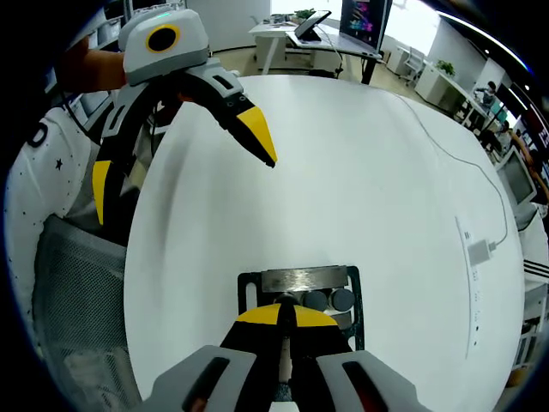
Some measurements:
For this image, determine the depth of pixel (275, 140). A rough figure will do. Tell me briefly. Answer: 278 millimeters, roughly.
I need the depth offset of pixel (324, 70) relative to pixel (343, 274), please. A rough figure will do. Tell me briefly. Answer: Something like 1183 millimeters.
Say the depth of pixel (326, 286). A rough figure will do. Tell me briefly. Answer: Pixel (326, 286) sits about 151 millimeters away.
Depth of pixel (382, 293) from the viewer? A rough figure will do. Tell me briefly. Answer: It's 188 millimeters away.
